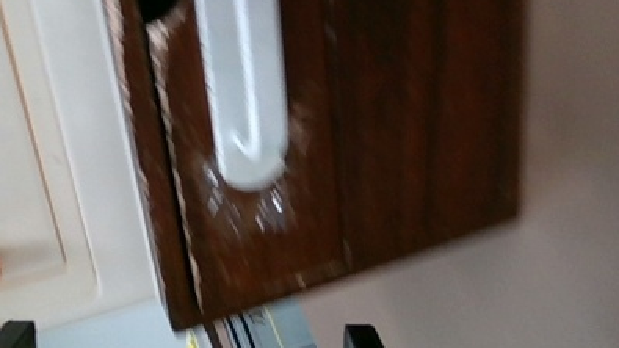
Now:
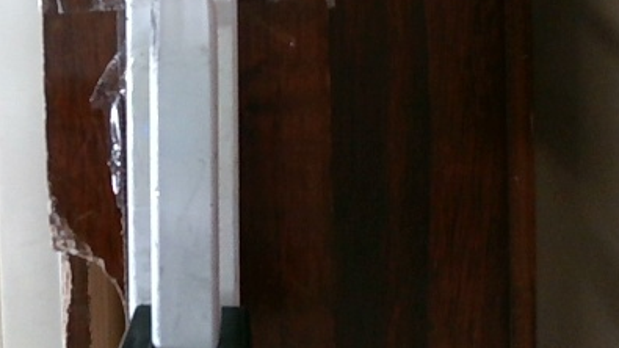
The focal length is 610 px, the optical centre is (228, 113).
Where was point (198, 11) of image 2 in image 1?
out of view
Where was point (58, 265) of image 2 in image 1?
out of view
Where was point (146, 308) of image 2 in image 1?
on the gripper
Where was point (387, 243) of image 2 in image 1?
out of view
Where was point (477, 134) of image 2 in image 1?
out of view
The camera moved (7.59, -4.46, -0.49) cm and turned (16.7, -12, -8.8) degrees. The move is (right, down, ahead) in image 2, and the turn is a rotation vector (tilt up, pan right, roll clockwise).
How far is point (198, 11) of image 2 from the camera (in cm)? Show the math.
Same point in image 1: out of view, so can't triangulate
Depth by eye ≈ 12.9 cm
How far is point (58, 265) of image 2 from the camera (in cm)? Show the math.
Same point in image 1: out of view, so can't triangulate
Depth by eye ≈ 26.6 cm
